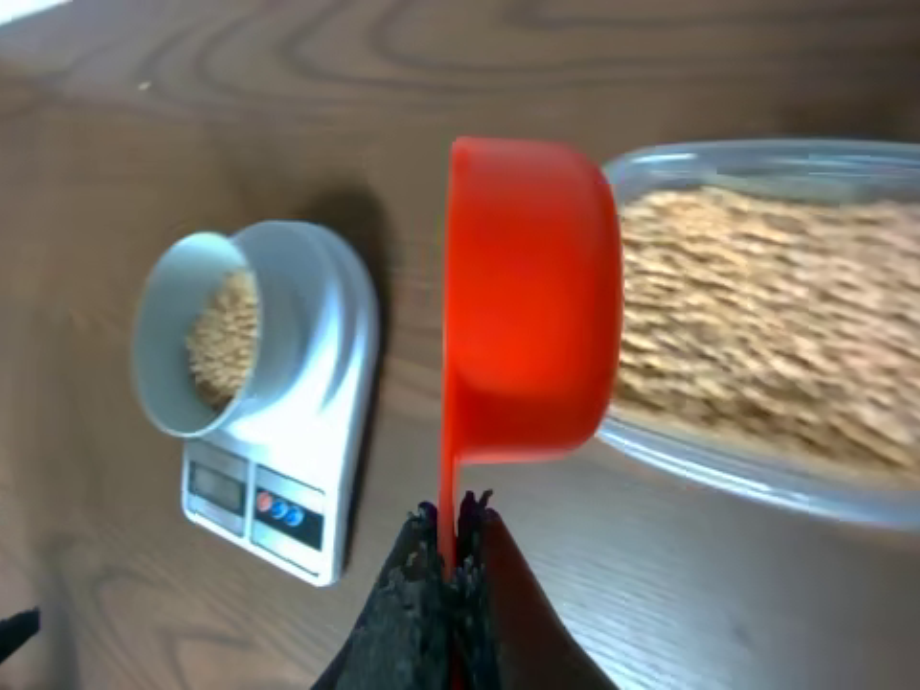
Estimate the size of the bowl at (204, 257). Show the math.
Real size ≈ 11.8 cm
Opposite edges: (217, 234), (217, 428)
Size in the image = 428 - 234 = 194 px
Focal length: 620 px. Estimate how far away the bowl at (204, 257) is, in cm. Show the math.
Depth = focal length · real size / size in the image = 620 · 11.8 / 194 = 37.7 cm
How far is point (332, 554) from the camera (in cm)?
37.4
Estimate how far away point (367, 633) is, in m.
0.07
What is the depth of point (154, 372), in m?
0.39
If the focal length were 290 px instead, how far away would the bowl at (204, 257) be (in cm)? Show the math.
Depth = focal length · real size / size in the image = 290 · 11.8 / 194 = 17.6 cm
